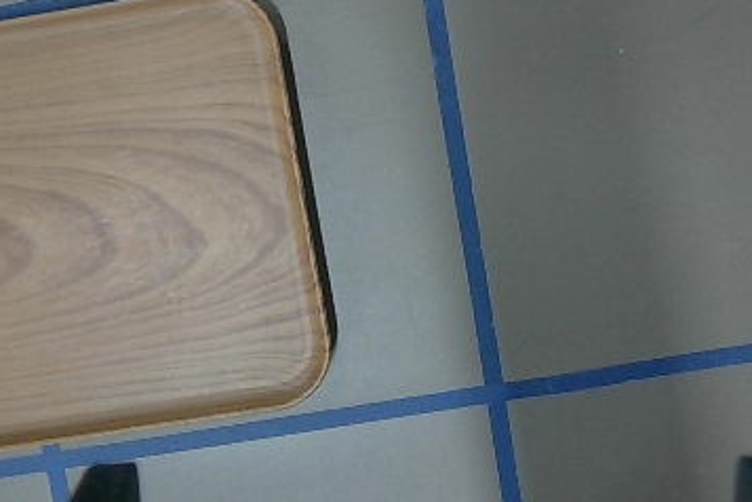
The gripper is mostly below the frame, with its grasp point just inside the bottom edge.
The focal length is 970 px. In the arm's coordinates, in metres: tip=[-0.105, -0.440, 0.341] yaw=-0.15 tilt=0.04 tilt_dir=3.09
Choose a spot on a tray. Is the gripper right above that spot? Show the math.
Tray: at (20, 230)
Spot straight below the gripper: (406, 171)
Gap right in the image ≈ -0.204 m
Gap up in the image ≈ -0.030 m
Image right, in the arm's axes = (cos(yaw), sin(yaw)) = (cos(-0.15), sin(-0.15)) = (0.989, -0.149)
Image up, in the arm's axes = (-sin(yaw), cos(yaw)) = (0.149, 0.989)
Move = gap right × image right + gap up × image up = -0.204 × (0.989, -0.149) + (-0.030) × (0.149, 0.989) = (-0.206, 0.001) m
New position = tip + move = (-0.105, -0.440) + (-0.206, 0.001) = (-0.311, -0.439) m
Distance to move = √((-0.206)² + 0.001²) = 0.206 m
Lined up (within 0.02 m)? 0.206 ≥ 0.02, so no
